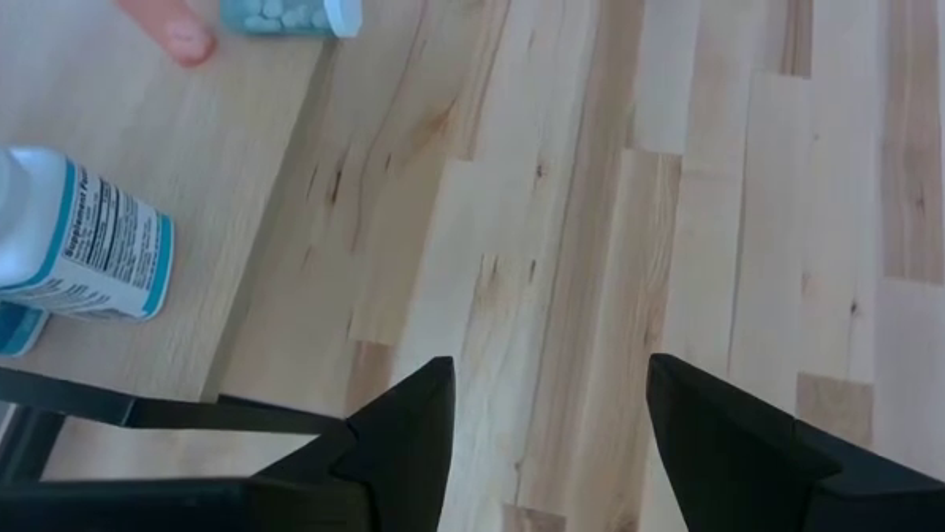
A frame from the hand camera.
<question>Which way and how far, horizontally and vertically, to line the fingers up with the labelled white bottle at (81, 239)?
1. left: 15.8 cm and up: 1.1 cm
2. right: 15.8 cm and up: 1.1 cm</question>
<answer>1</answer>
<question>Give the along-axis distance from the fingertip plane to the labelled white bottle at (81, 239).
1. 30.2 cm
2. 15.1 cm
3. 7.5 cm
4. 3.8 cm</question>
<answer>3</answer>
